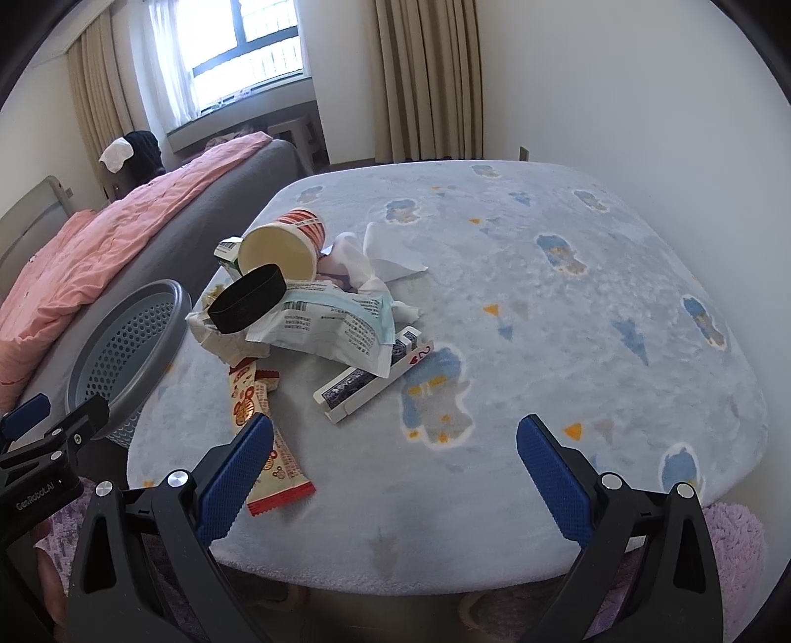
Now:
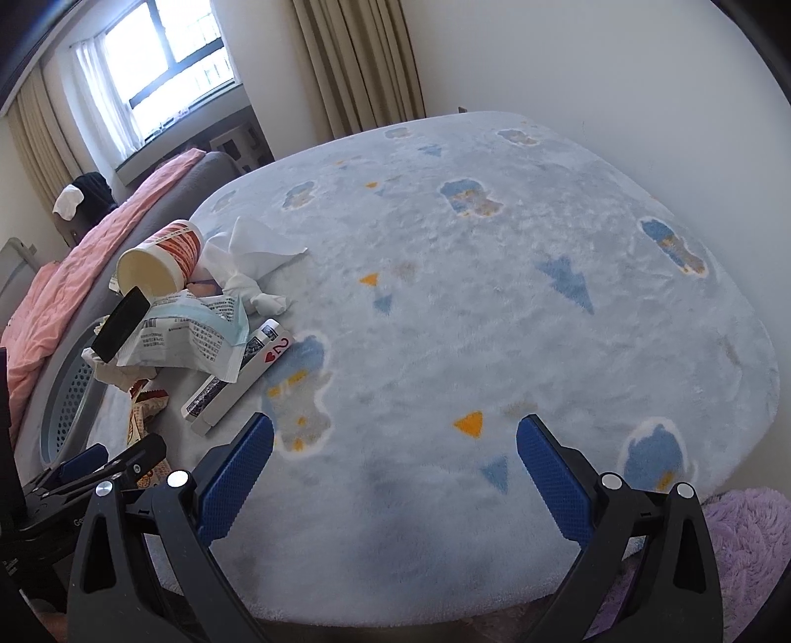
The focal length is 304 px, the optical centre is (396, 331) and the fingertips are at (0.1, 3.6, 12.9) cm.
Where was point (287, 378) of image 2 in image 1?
[427, 380]
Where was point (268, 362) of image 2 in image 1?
[411, 364]
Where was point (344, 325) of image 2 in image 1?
[475, 344]
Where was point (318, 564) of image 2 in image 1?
[462, 537]
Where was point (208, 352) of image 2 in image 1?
[364, 346]
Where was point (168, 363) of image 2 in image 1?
[300, 348]
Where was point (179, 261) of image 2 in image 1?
[316, 251]
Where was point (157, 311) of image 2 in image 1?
[302, 295]
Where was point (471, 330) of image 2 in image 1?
[573, 364]
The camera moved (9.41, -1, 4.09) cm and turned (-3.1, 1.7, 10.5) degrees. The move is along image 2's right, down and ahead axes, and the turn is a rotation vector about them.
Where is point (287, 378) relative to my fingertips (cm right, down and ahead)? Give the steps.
Same point in image 1: (427, 380)
Lens distortion: small
Corrected for the turn = (427, 380) rotated by (3.1, -1.7, -10.5) degrees = (425, 358)
Parallax in x = 425 - 287 = 138 px
Pixels from centre = 425 - 396 = 29 px
Depth = (focal length × move right - pixels from centre × move ahead) / parallax = (304 × 9.41 - 29 × 4.09) / 138 = (2860.64 - 118.61) / 138 = 2742.03 / 138 = 19.9 cm
Right of the camera ≈ -7.6 cm
Down from the camera ≈ 3.2 cm
From the fingertips = (right, down, depth) - fingertips = (-7.6, 3.2, 19.9) - (0.1, 3.6, 12.9) = (-7.7, -0.4, 7.0) cm
Is that point where the fingertips would close? no
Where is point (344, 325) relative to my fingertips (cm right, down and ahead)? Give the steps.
Same point in image 1: (475, 344)
Lens distortion: small
Corrected for the turn = (475, 344) rotated by (3.1, -1.7, -10.5) degrees = (465, 314)
Parallax in x = 465 - 344 = 121 px
Pixels from centre = 465 - 396 = 69 px
Depth = (focal length × move right - pixels from centre × move ahead) / parallax = (304 × 9.41 - 69 × 4.09) / 121 = (2860.64 - 282.21) / 121 = 2578.43 / 121 = 21.3 cm
Right of the camera = (x - centre x) × depth / focal length = (344 - 396) × 21.3 / 304 = -3.6 cm
Down from the camera = (y - centre y) × depth / focal length = (325 - 331) × 21.3 / 304 = -0.4 cm
From the fingertips = (right, down, depth) - fingertips = (-3.6, -0.4, 21.3) - (0.1, 3.6, 12.9) = (-3.7, -4.0, 8.4) cm
Is that point where the fingertips would close? no
